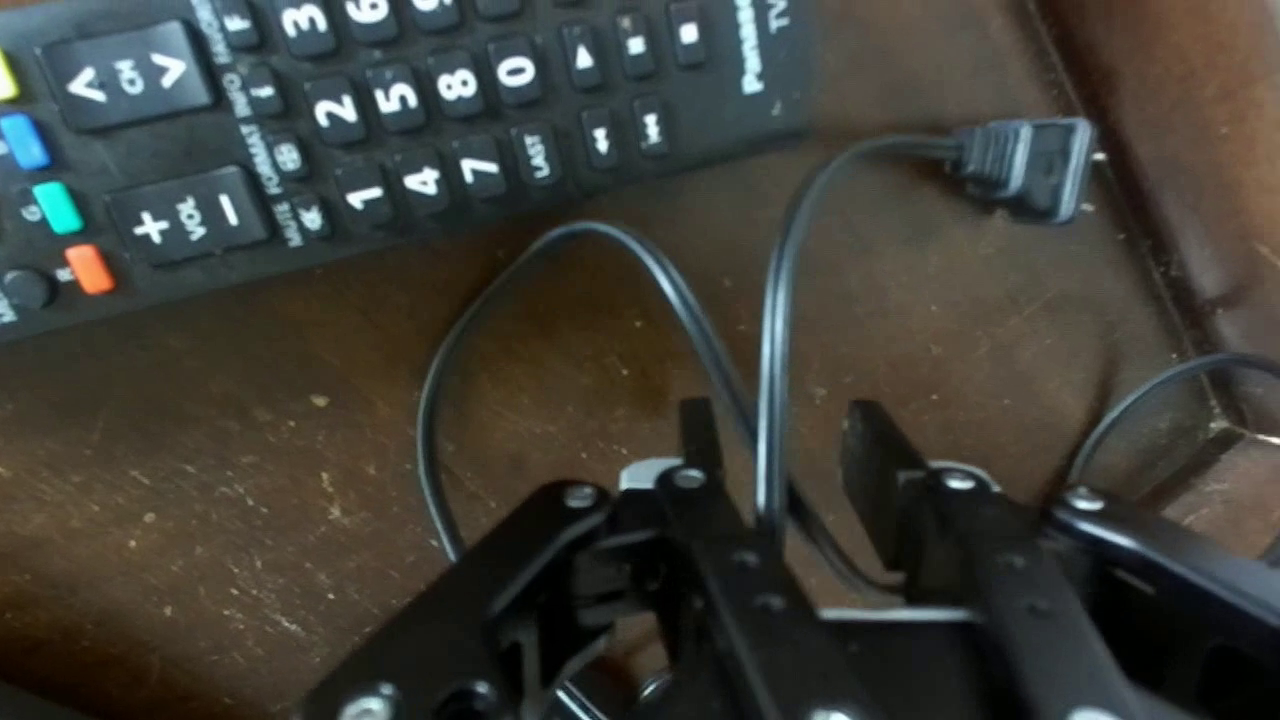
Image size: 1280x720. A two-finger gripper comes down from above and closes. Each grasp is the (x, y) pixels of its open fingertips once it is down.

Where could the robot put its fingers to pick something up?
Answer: [[639, 375], [772, 323]]

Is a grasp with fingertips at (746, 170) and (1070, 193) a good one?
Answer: Yes

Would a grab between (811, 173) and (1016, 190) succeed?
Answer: No

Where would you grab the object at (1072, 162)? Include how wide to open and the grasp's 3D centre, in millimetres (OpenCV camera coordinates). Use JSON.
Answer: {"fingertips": [[951, 255], [967, 72]], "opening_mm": 43, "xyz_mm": [76, -48, 179]}

